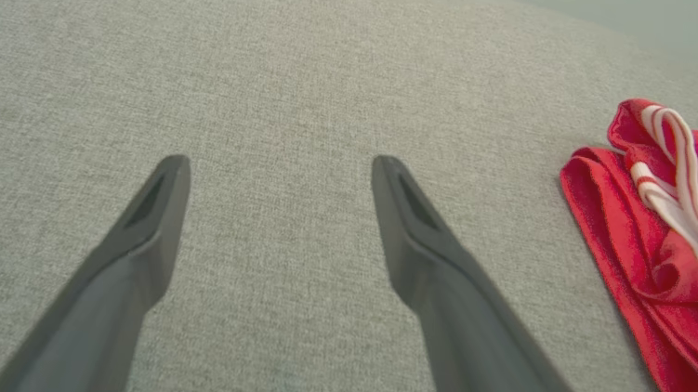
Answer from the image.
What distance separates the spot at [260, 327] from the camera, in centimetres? Somewhere near 16.3 centimetres.
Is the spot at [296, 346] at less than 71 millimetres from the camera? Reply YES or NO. NO
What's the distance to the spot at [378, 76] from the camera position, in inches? Close to 10.6 inches.
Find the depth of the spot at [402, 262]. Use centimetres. Its depth is about 8.7 centimetres.
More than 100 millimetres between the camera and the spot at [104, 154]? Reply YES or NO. YES
